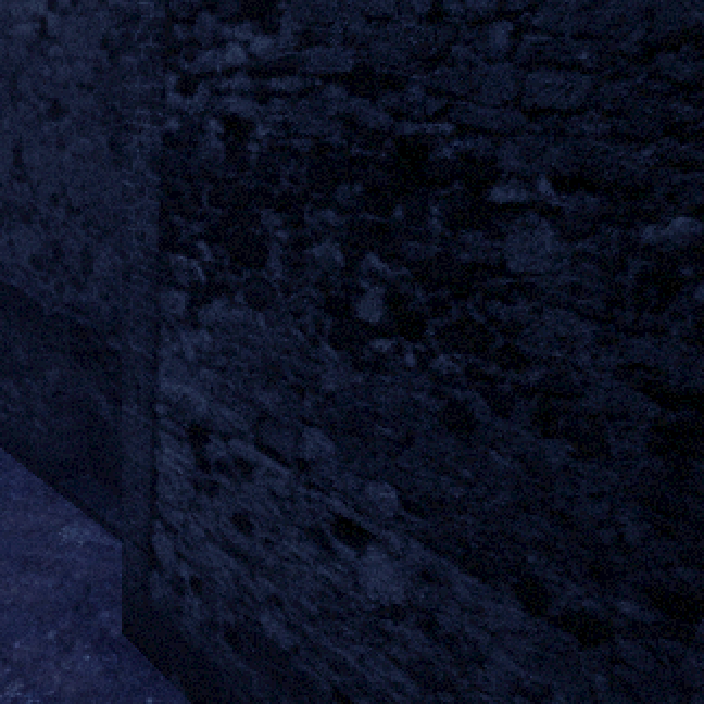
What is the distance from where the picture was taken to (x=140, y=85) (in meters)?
4.44

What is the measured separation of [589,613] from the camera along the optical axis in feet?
10.0

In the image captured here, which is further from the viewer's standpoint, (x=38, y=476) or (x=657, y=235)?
(x=38, y=476)

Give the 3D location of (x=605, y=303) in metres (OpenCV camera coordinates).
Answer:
(0.94, -0.16, 2.84)

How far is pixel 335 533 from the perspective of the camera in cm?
396

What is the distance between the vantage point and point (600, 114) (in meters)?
2.76

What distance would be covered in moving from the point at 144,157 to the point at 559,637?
145 inches

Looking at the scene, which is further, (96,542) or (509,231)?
(96,542)

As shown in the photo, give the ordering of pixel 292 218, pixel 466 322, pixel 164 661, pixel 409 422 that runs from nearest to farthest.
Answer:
pixel 466 322, pixel 409 422, pixel 292 218, pixel 164 661

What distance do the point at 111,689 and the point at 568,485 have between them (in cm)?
433

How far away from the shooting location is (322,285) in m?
3.73

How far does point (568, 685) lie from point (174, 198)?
3473 mm

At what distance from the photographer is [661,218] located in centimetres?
268

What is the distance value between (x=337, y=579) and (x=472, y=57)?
9.01ft

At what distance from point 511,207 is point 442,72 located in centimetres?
65

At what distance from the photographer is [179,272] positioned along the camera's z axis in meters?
4.50

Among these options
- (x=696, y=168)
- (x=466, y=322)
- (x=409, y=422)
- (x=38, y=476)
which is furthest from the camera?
(x=38, y=476)

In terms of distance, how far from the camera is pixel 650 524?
2.84 metres

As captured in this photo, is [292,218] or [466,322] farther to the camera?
[292,218]

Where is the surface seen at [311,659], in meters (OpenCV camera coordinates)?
(-0.26, 1.98, 4.27)

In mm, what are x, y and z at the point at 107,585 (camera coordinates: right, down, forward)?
(-2475, 2371, 6551)

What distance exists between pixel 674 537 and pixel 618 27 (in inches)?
73.0

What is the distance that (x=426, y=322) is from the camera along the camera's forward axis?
3354 mm
